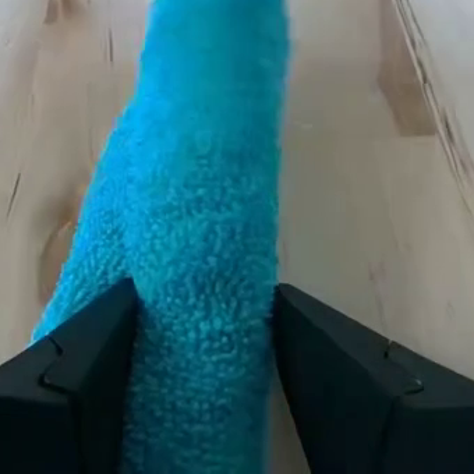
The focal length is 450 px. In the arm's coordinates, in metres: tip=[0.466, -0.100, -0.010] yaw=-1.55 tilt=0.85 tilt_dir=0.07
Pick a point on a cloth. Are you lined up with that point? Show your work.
Cloth: at (195, 237)
Going straight down, the gripper lands at: (212, 305)
Gap right in the image ≈ -0.004 m
Gap up in the image ≈ 0.011 m
Image right, in the arm's axes = (cos(yaw), sin(yaw)) = (cos(-1.55), sin(-1.55)) = (0.021, -1.000)
Image up, in the arm's axes = (-sin(yaw), cos(yaw)) = (1.000, 0.021)
Move = gap right × image right + gap up × image up = -0.004 × (0.021, -1.000) + 0.011 × (1.000, 0.021) = (0.011, 0.004) m
Goal = tip + move = (0.466, -0.100) + (0.011, 0.004) = (0.477, -0.096) m
Length of the move = √(0.011² + 0.004²) = 0.012 m
Lined up (within 0.02 m)? 0.012 < 0.02, so yes
